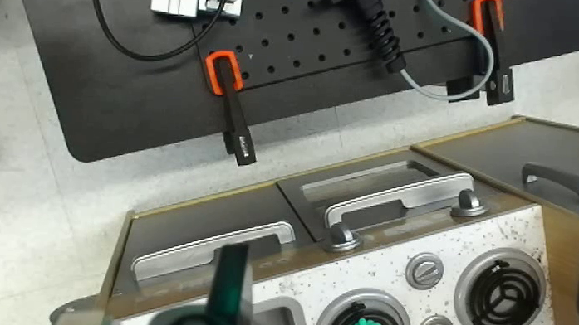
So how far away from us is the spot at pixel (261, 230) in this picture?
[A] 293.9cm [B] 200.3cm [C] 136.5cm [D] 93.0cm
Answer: D
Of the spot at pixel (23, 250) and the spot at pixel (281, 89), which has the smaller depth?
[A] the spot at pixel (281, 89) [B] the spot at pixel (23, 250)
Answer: A
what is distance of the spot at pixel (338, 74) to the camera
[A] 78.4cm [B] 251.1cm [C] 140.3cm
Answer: A
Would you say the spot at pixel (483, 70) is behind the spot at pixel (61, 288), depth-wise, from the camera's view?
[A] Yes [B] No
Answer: B
